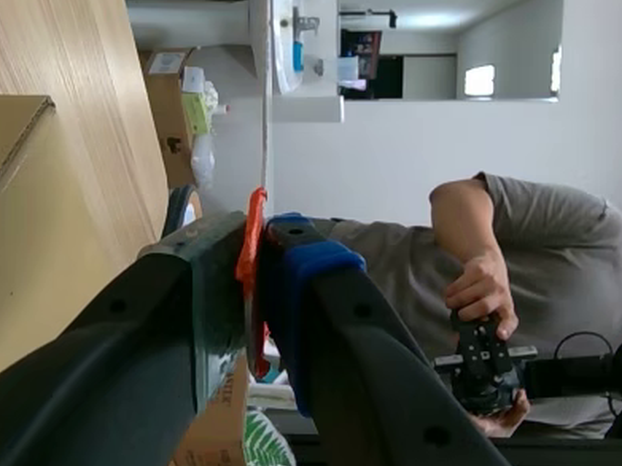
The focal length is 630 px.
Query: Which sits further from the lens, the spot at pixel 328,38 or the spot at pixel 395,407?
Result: the spot at pixel 328,38
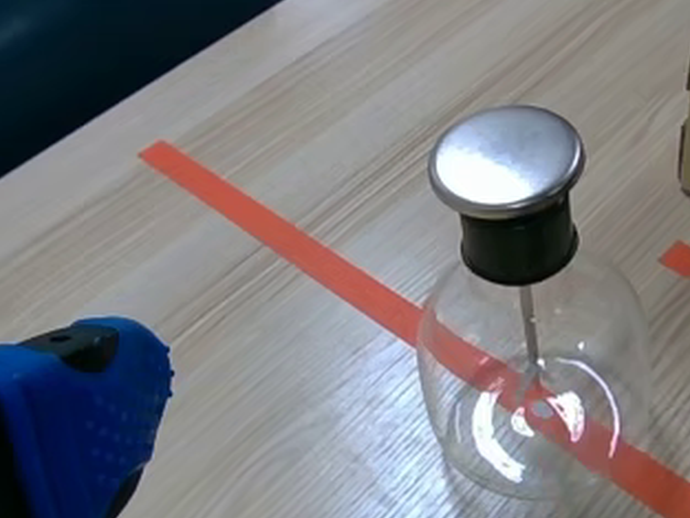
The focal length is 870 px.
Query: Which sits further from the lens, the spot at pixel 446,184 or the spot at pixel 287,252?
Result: the spot at pixel 287,252
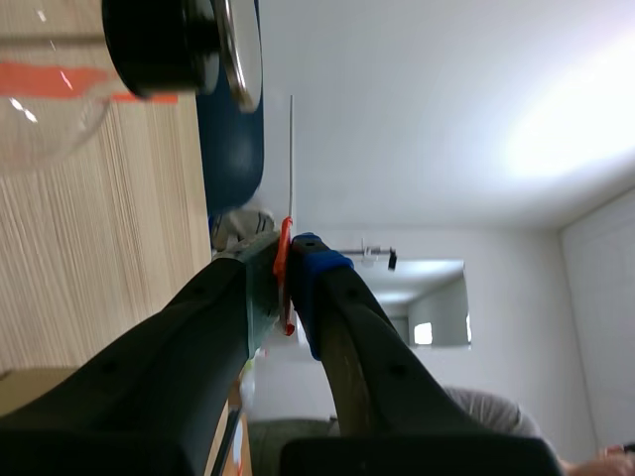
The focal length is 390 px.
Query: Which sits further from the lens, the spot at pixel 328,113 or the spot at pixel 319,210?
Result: the spot at pixel 319,210
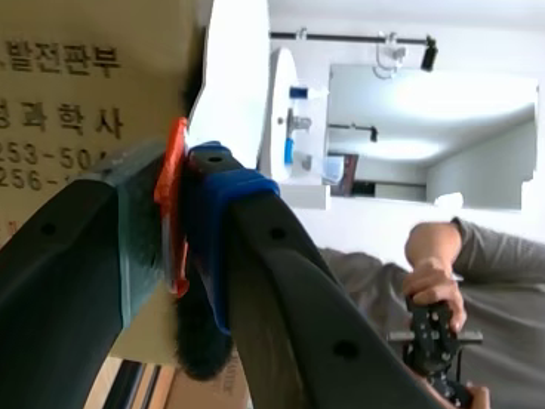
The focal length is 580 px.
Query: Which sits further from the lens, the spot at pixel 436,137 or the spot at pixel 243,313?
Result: the spot at pixel 436,137
